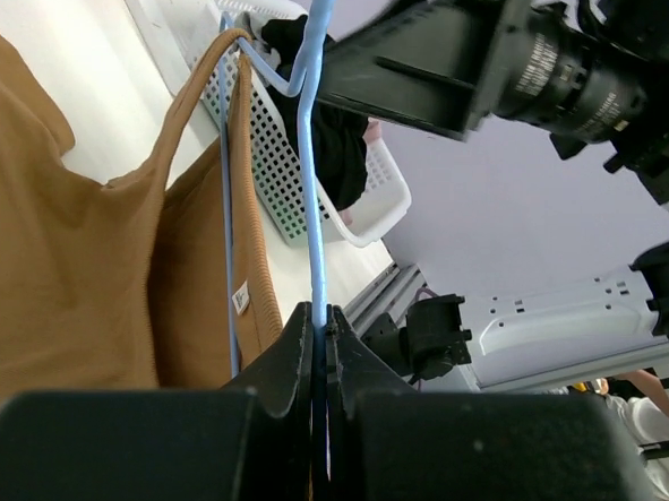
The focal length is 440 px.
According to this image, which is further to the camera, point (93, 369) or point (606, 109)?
point (93, 369)

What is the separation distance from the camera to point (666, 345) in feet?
2.395

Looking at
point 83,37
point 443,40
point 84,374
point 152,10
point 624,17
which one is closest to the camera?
point 443,40

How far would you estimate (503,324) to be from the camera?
0.497m

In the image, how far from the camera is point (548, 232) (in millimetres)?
769

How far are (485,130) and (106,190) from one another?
0.624 m

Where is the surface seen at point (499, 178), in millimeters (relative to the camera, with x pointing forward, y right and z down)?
(778, 290, -127)

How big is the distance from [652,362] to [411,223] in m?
0.474

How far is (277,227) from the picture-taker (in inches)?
22.73

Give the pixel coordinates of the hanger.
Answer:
[309,153]

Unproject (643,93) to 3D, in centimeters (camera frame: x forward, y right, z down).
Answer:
(26.1, 18.2, -9.3)

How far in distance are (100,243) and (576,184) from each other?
0.708 metres

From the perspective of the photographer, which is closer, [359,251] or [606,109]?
[606,109]

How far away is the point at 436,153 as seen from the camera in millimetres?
810

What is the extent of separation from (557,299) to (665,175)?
0.755 ft

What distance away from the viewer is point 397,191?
706 mm

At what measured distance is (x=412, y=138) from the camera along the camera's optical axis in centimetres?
82.0

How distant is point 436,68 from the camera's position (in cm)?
20.7
